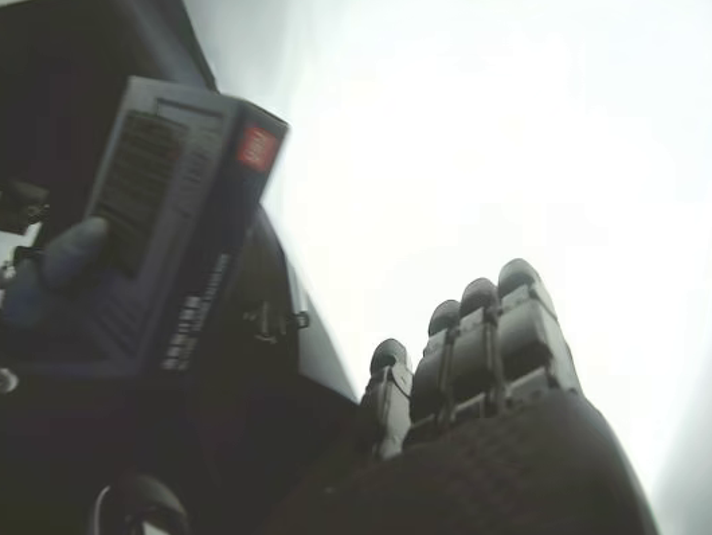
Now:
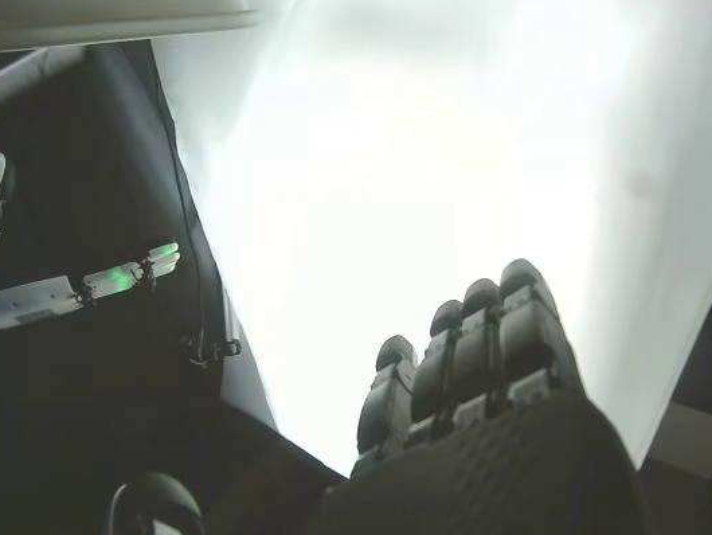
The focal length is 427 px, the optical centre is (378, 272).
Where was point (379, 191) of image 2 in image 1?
[449, 121]
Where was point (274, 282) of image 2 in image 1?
[338, 247]
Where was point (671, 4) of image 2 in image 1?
out of view
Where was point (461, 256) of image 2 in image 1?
[563, 193]
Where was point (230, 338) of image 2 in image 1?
[297, 310]
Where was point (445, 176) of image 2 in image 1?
[536, 86]
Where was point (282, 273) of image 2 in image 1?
[345, 235]
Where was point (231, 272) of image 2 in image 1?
[293, 239]
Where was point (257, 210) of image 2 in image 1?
[311, 165]
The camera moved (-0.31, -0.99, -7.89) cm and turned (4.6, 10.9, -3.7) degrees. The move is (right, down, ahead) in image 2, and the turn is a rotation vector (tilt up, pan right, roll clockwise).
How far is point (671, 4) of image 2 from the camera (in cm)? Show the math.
Match in image 1: out of view, so can't triangulate
Estimated depth ≈ 25.0 cm
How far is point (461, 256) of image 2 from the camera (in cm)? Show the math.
Match in image 1: (563, 193)
Lens distortion: small
Corrected for the turn = (563, 193) rotated by (-4.6, -10.9, 3.7) degrees = (475, 240)
Shift in y = 240 - 256 = -16 px
Pixels from centre = 240 - 272 = -32 px
Depth = (focal length * move down - pixels from centre * move ahead) / shift = (427 * (-0.99) - (-32) * (-7.89)) / (-16) = (-422.73 - 252.48) / (-16) = -675.21 / (-16) = 42.2 cm
